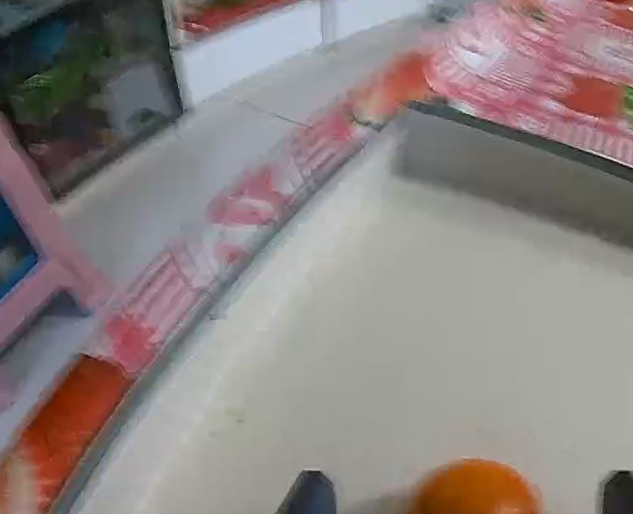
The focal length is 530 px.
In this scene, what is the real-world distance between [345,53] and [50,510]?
1.839 metres

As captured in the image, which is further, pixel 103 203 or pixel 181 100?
pixel 181 100

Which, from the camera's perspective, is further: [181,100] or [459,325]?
[181,100]

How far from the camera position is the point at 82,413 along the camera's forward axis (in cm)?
14.8

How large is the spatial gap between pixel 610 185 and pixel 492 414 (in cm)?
12.1

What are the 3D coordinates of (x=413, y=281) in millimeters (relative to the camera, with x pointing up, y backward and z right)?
(-10, -207, 38)

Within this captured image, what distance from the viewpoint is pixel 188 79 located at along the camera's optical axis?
142.9cm

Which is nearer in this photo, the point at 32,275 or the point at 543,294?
the point at 543,294

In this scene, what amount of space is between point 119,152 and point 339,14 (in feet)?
2.786

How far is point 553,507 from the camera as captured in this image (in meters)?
0.132

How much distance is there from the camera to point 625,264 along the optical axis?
0.662 ft

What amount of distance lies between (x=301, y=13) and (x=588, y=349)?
1639 millimetres

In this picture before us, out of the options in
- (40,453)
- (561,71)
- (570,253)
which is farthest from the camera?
(561,71)

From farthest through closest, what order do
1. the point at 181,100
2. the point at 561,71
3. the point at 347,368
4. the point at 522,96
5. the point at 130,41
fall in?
the point at 181,100 > the point at 130,41 > the point at 561,71 > the point at 522,96 > the point at 347,368

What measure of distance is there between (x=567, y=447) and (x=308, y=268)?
0.116 metres

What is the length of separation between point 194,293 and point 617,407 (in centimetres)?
15.6

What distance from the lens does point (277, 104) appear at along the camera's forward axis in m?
1.539

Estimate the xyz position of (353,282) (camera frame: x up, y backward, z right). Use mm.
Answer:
(-10, -211, 15)

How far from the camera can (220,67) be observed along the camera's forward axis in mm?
1485

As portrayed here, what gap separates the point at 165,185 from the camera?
1306 mm

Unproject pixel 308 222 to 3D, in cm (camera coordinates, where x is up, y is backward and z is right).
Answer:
(1.3, -19.8, -0.3)

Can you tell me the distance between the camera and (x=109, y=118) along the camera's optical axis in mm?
1328

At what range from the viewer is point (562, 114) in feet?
1.017
